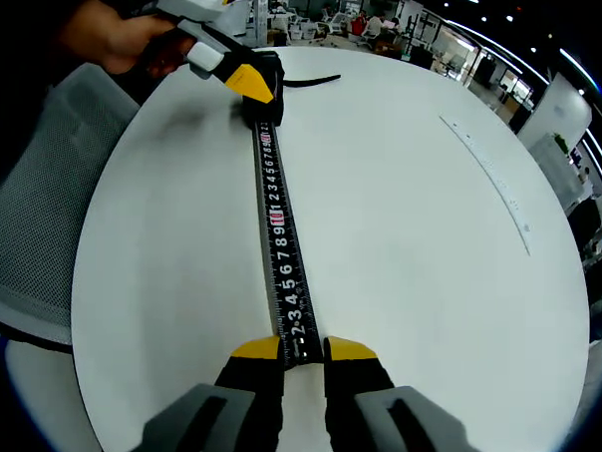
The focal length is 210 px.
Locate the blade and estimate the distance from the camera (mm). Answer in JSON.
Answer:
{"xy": [279, 231], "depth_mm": 142}

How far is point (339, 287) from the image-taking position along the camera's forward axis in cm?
14.1

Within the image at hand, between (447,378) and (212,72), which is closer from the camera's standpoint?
(447,378)

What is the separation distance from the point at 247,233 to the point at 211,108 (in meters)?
0.222

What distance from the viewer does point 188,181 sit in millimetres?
182

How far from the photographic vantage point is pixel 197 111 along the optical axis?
25.0 cm

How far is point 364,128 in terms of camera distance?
0.788ft

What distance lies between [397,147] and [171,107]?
353 millimetres

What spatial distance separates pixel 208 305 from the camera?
0.421 feet

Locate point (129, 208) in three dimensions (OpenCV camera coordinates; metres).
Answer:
(-0.178, -0.022, 0.164)

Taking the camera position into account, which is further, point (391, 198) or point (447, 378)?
point (391, 198)

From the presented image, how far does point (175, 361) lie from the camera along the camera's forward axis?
10.5cm

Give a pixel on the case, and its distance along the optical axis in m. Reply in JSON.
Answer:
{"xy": [267, 108], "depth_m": 0.204}

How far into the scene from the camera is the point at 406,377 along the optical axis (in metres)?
0.108

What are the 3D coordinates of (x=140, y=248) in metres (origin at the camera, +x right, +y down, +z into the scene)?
(-0.141, 0.018, 0.144)

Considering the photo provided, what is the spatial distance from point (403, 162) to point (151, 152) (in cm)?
30.6

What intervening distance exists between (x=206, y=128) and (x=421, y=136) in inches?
11.55

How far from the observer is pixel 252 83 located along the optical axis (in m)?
0.160

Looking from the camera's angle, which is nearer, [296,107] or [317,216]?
[317,216]
